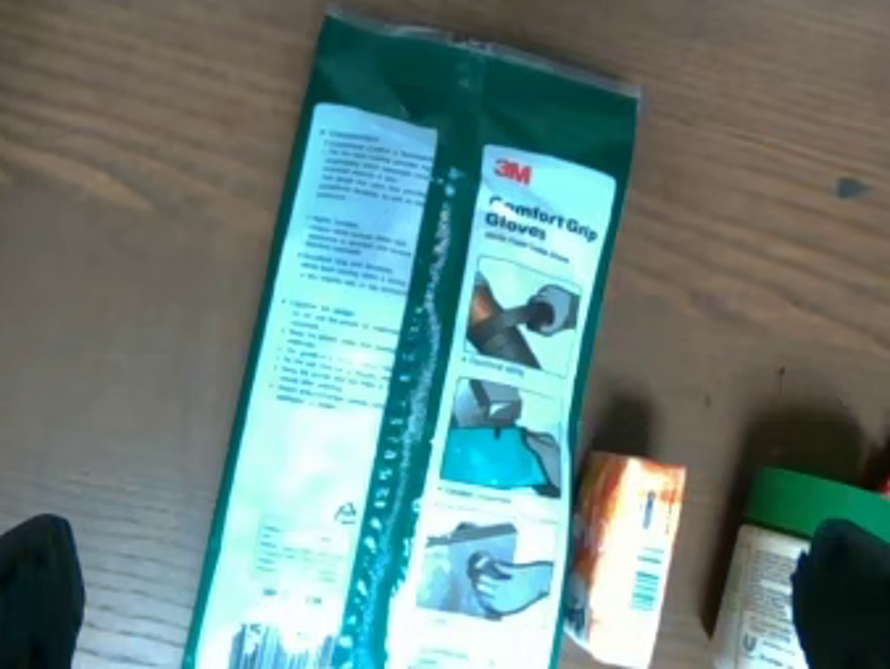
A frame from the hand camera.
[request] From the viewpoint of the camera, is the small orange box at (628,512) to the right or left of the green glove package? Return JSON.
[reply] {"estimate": "right"}
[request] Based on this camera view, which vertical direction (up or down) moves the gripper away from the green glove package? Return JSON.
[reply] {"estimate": "up"}
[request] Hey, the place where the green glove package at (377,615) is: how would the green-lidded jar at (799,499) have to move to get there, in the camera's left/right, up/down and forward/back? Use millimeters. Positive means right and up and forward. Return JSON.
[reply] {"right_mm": -169, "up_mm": -32, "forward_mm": -37}
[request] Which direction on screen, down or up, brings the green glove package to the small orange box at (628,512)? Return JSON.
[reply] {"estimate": "up"}
